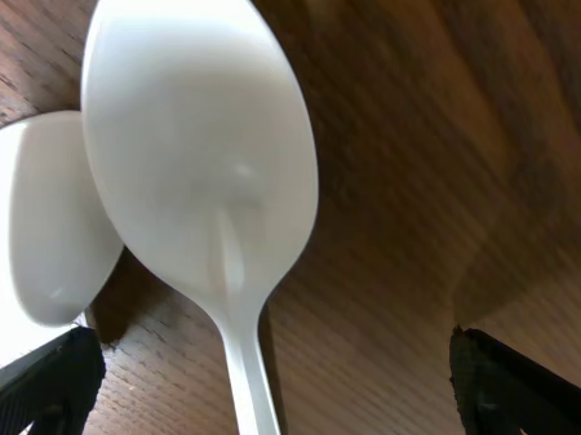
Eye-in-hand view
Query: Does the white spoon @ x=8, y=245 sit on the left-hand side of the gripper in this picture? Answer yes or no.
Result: yes
